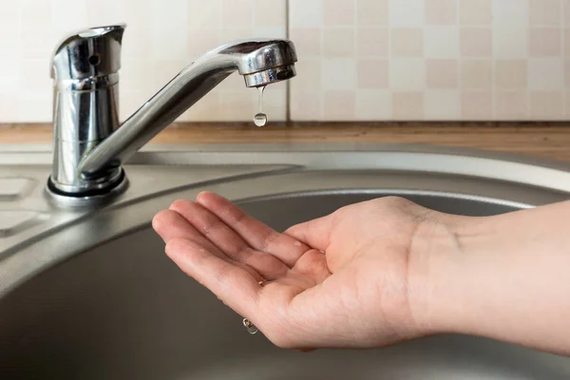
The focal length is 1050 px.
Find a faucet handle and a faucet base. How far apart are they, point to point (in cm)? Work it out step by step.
Faucet handle: pixel (88, 53), depth ≈ 63.8 cm
Faucet base: pixel (87, 194), depth ≈ 68.2 cm
Offset across the image ≈ 8.6 cm
Depth offset = 68.2 − 63.8 = 4.4 cm
Distance = √(offset across the image² + depth offset²) = √(8.6² + 4.4²) = 9.7 cm
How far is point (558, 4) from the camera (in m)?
0.826
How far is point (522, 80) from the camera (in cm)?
83.7
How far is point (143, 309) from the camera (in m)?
0.671
